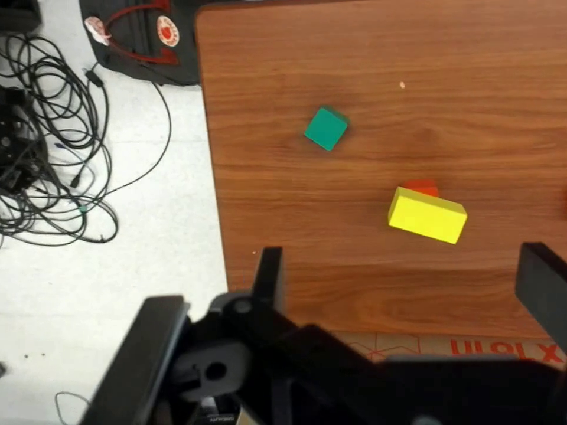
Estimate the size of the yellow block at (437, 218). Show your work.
Physical size ≈ 6.4 cm
Edge pixels: (391, 205), (464, 226)
Size in pixels = √((464 - 391)² + (226 - 205)²) = 76 px
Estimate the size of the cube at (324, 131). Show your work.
Physical size ≈ 3.4 cm
Edge pixels: (316, 143), (337, 112)
Size in pixels = √((337 - 316)² + (143 - 112)²) = 37 px
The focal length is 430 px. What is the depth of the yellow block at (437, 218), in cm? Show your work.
Distance from the camera = focal length × physical size / size in pixels = 430 × 6.4 / 76 = 36.2 cm
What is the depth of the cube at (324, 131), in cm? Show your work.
Distance from the camera = focal length × physical size / size in pixels = 430 × 3.4 / 37 = 39.5 cm
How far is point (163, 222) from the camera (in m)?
1.40
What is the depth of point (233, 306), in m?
0.11
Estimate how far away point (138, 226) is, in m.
1.42
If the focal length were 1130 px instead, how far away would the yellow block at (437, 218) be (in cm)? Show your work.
Distance from the camera = focal length × physical size / size in pixels = 1130 × 6.4 / 76 = 95.2 cm
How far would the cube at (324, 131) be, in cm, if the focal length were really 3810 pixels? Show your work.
Distance from the camera = focal length × physical size / size in pixels = 3810 × 3.4 / 37 = 350.1 cm
